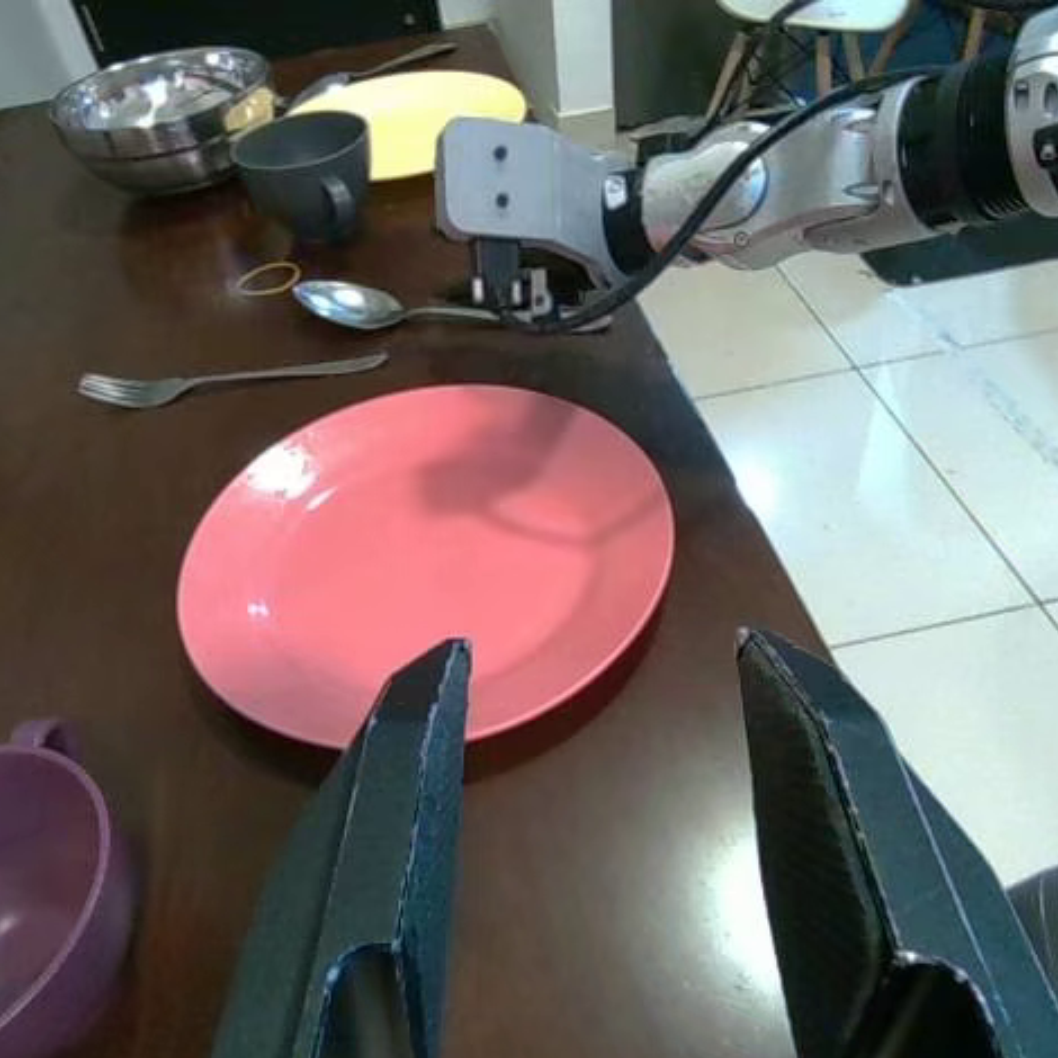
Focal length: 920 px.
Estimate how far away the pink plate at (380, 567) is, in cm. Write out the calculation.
Real span ≈ 20.6 cm
Edges: (181, 578), (671, 552)
Span in pixels = sqrt((671 - 181)^2 + (578 - 552)^2) = 491 px
Depth = focal length * real span / span in pixels = 920 * 20.6 / 491 = 38.6 cm
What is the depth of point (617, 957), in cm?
27.7
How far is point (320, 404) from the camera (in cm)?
49.8
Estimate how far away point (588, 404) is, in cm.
47.4
